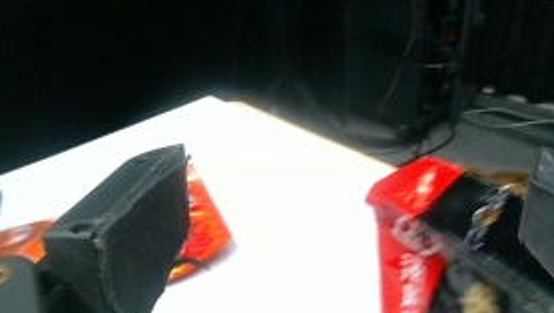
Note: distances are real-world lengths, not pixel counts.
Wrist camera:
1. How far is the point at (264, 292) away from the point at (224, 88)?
4.3 feet.
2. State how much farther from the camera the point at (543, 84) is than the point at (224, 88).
1.0 feet.
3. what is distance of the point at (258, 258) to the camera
1.5 feet.
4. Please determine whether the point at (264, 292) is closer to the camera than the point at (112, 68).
Yep.
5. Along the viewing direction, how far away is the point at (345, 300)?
1.3 feet.
